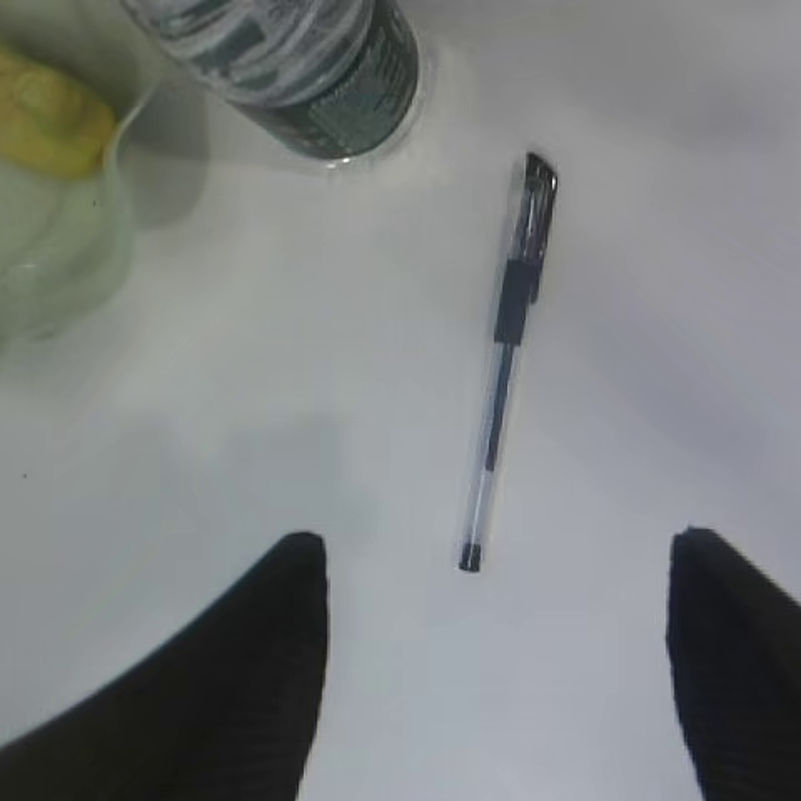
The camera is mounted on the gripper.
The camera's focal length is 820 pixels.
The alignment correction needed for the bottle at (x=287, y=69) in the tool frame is 5 centimeters left and 7 centimeters up.
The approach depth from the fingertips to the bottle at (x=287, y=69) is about 13 centimeters.
